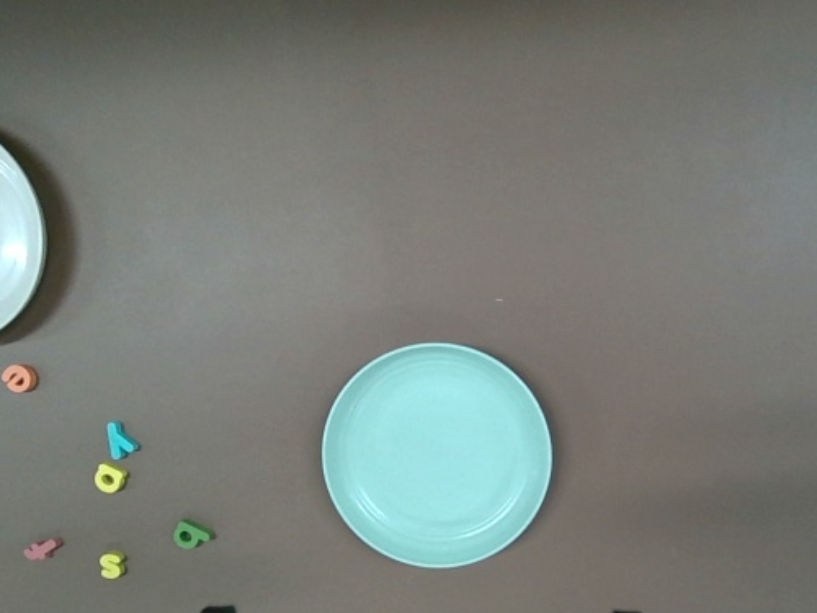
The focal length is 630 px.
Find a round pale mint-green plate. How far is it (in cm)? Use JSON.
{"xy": [437, 442], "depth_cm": 56.6}
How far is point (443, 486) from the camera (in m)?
0.571
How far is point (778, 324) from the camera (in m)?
0.538
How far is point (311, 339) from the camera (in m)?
0.563
